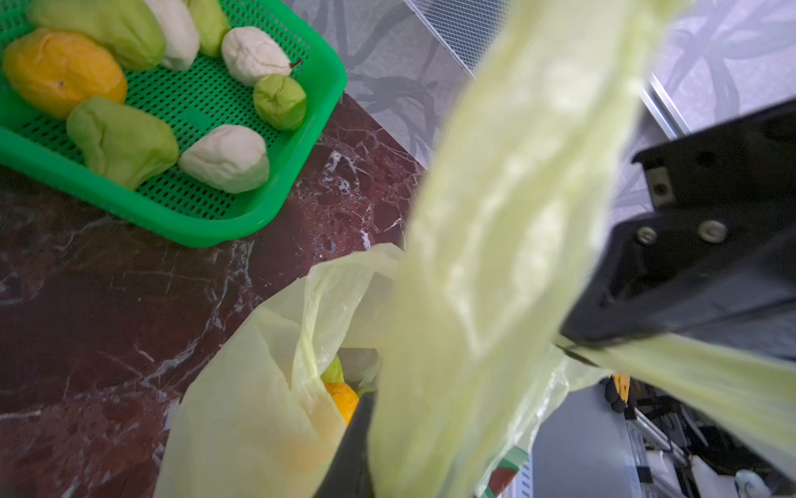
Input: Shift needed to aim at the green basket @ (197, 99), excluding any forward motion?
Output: left: 0.259 m, up: 0.085 m
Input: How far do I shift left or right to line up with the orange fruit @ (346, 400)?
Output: left: 0.030 m
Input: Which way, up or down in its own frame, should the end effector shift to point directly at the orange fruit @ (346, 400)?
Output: down
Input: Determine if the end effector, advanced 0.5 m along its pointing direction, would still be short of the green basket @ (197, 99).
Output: no
